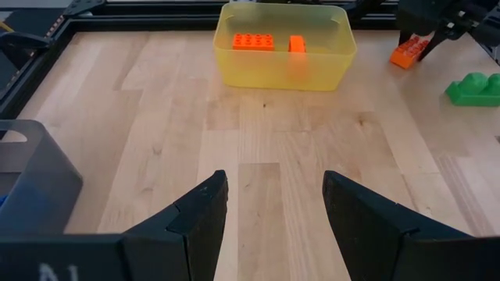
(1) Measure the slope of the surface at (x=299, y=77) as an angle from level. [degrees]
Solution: 87°
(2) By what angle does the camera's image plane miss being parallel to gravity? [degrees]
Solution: 54°
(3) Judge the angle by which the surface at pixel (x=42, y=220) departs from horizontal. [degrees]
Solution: 84°
